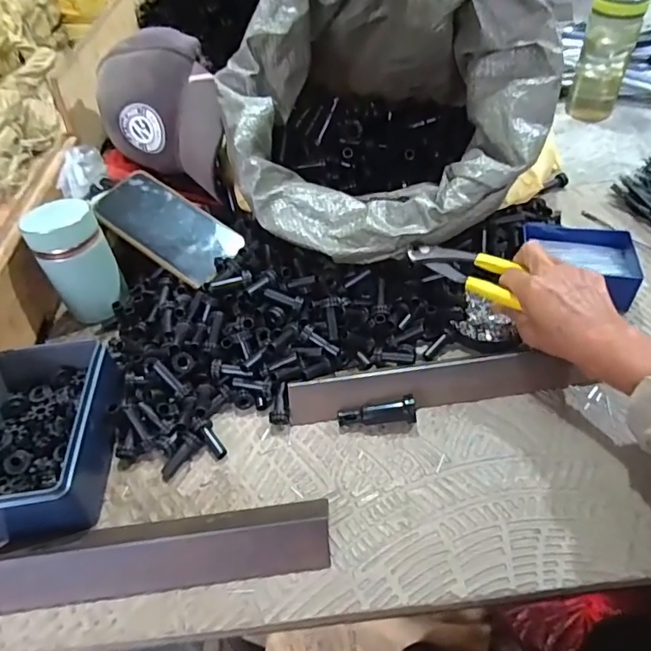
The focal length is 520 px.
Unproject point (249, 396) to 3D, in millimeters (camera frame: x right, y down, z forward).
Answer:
(-66, 62, 465)

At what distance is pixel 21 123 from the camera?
2340 mm

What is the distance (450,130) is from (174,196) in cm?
35.2

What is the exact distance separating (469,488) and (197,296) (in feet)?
0.999

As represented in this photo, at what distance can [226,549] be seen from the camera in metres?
0.369

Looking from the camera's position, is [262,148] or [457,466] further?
[262,148]

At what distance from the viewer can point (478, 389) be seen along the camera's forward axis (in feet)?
1.489

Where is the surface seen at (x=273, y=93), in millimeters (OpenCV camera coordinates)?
(-55, -250, 560)

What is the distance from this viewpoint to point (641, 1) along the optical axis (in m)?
0.702

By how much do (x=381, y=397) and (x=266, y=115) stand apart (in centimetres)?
29.5

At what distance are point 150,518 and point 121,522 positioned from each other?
0.021 meters

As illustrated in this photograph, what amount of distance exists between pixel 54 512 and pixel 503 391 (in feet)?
1.192

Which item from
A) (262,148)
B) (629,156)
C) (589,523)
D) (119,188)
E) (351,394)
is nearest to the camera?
(589,523)

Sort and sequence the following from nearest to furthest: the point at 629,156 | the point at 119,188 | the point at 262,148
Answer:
1. the point at 262,148
2. the point at 119,188
3. the point at 629,156

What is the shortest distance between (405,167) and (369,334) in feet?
0.825

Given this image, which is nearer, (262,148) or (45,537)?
(45,537)

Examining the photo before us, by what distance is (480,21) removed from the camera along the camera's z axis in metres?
0.471

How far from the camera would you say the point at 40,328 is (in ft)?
1.843

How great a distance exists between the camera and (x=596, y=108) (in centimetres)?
79.6

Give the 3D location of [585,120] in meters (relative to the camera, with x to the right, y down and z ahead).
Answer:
(0.417, -0.330, 0.812)

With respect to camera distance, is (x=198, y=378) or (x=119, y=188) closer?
(x=198, y=378)

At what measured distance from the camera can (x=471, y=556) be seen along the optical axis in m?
0.365

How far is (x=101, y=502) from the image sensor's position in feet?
1.398
